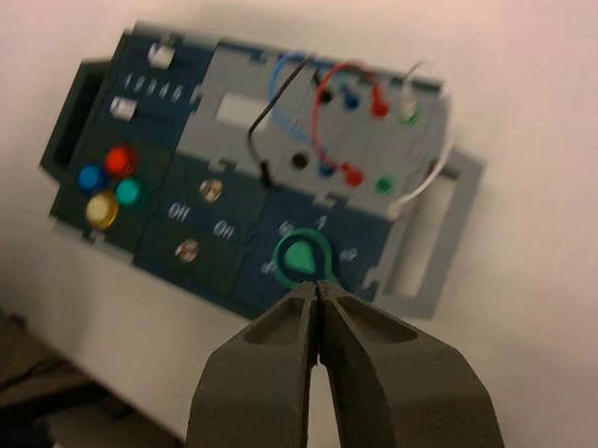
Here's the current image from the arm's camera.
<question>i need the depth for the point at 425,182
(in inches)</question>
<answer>About 11.6 inches.</answer>
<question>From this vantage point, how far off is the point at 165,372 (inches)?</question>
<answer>About 16.5 inches.</answer>
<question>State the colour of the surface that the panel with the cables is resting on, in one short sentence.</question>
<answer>The surface is a pale, whitish colour.</answer>
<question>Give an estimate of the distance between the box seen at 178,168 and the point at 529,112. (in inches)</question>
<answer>About 12.3 inches.</answer>
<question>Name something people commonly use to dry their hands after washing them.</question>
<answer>A towel</answer>
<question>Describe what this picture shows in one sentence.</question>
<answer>A dark gripper reaches toward a grey and dark panel with coloured buttons, switches, a round green dial and several plugged-in cables, lying on a pale surface.</answer>
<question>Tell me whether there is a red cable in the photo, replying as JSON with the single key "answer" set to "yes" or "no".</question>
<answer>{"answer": "yes"}</answer>
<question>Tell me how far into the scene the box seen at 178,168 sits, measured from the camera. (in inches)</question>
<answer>About 13.8 inches.</answer>
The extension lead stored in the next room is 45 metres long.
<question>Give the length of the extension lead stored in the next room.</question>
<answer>45 metres</answer>
